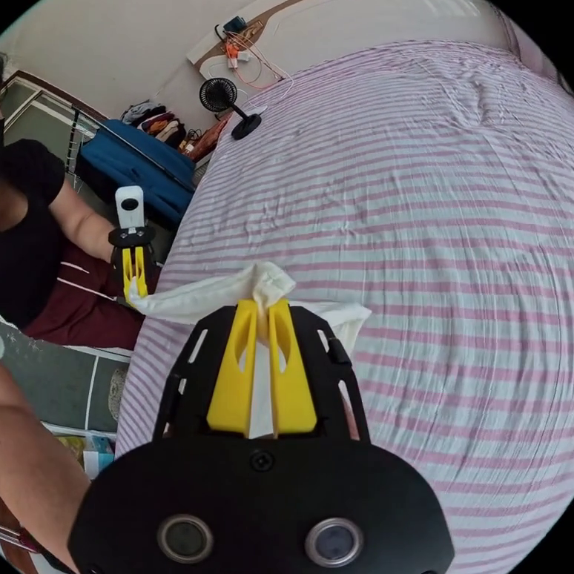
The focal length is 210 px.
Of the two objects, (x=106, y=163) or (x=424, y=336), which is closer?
(x=424, y=336)

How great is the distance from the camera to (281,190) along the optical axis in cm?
50.6

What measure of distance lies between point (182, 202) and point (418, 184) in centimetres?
114.7

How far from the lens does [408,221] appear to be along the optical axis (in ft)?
0.976

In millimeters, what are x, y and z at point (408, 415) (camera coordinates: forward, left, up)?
(194, -149, -147)

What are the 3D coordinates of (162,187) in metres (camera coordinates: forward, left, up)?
(0.931, 0.659, 0.557)

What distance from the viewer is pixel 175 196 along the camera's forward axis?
3.289 feet

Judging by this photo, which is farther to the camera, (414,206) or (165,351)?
(165,351)

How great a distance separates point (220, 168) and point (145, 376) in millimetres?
853

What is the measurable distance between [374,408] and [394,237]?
0.247 metres

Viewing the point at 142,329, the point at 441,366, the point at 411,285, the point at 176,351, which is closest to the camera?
the point at 441,366

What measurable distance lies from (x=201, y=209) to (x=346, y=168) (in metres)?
0.560

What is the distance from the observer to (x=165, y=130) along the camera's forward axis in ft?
3.863

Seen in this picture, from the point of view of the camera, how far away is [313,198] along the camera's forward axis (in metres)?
0.433

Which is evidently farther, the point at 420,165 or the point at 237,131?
the point at 237,131

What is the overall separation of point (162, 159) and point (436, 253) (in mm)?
1342

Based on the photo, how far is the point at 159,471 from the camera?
0.033m

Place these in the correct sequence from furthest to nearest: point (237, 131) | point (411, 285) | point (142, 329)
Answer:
point (237, 131), point (142, 329), point (411, 285)

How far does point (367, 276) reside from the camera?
12.08 inches

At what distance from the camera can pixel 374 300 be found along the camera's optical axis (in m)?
0.285

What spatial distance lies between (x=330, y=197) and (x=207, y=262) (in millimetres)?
366

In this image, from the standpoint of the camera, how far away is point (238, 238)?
0.524 meters

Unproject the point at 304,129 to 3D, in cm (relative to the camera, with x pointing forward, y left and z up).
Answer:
(56.4, -6.8, 50.5)
